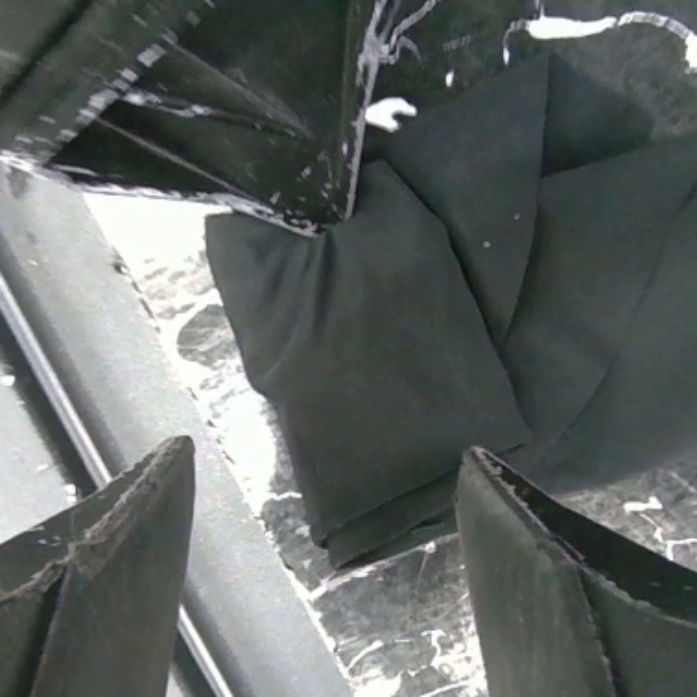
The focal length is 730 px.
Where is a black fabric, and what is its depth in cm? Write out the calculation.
Location: (561, 251)
Edge pixels: (459, 96), (575, 487)
Size in pixels = sqrt((575 - 459)^2 + (487 - 96)^2) = 408 px
Actual size ≈ 10.0 cm
Distance from the camera = focal length * actual size / size in pixels = 730 * 10.0 / 408 = 17.9 cm
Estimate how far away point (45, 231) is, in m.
0.209
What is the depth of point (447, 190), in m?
0.173
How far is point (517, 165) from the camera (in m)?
0.173
